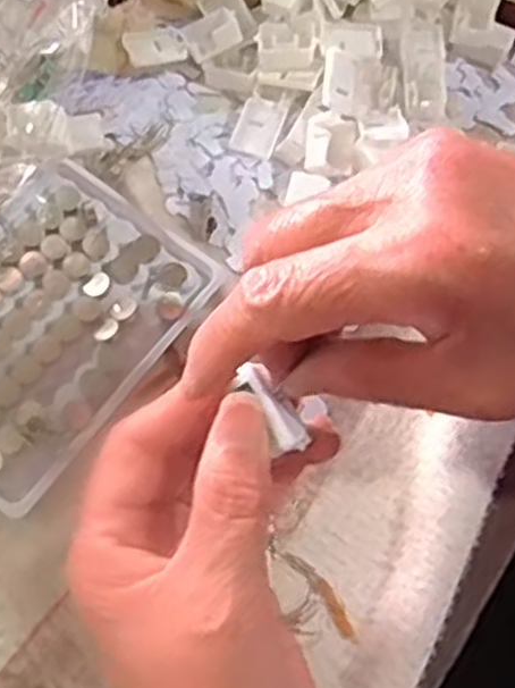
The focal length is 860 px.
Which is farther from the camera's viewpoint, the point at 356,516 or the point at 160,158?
the point at 160,158

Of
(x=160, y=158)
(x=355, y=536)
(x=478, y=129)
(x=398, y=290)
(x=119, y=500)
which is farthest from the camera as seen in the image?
(x=478, y=129)

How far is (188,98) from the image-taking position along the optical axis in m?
0.402

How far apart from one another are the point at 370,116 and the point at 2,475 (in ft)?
0.733

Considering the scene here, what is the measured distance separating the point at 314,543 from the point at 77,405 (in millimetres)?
100

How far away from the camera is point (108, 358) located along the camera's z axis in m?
0.329

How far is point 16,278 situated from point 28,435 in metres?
0.067

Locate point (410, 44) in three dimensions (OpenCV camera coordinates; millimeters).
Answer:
(70, -142, 411)

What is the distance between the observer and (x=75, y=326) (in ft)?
1.077

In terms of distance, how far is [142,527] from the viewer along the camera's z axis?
253 millimetres

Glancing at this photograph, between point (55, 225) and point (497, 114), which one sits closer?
point (55, 225)

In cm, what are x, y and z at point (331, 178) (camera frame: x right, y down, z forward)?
(3.1, -7.2, 37.9)

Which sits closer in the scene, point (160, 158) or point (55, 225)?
point (55, 225)

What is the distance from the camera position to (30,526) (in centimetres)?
31.0

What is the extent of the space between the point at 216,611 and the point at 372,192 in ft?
0.374

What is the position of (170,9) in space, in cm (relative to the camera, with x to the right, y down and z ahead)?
(-4.2, -16.3, 40.7)

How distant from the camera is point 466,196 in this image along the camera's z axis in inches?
7.99

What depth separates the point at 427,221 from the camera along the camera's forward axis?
0.199 meters

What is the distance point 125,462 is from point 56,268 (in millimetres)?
115

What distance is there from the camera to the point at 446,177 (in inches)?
8.04

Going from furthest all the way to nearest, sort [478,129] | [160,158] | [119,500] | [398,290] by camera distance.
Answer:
[478,129], [160,158], [119,500], [398,290]

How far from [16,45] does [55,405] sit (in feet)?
0.532

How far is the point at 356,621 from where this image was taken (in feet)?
1.053
